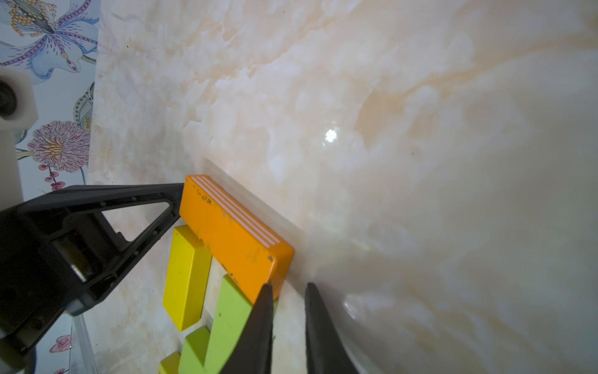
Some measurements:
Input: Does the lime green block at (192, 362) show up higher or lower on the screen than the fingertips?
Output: Lower
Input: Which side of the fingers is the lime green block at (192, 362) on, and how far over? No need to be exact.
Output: Left 64 mm
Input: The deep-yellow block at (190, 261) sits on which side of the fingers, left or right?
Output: Left
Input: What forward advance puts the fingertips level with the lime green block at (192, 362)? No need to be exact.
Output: 7 mm
